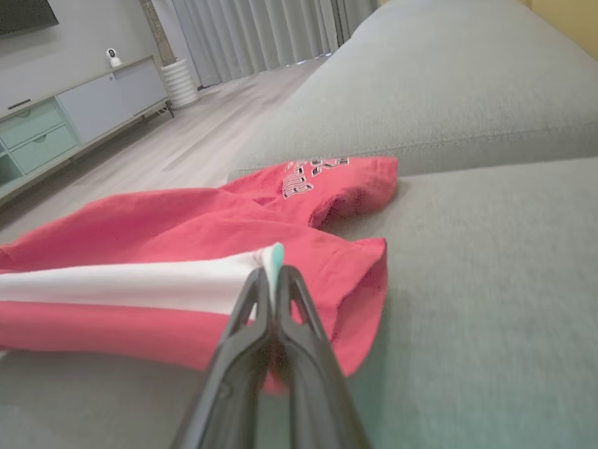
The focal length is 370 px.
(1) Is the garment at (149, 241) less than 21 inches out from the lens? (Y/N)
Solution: Y
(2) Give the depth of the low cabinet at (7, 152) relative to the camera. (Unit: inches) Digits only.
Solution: 73.7
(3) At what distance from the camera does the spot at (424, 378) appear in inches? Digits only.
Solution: 5.8
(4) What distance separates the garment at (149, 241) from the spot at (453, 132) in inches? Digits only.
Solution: 14.9
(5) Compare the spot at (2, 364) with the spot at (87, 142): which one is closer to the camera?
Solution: spot at (2, 364)
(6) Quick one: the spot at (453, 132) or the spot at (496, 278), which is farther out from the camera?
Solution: spot at (453, 132)
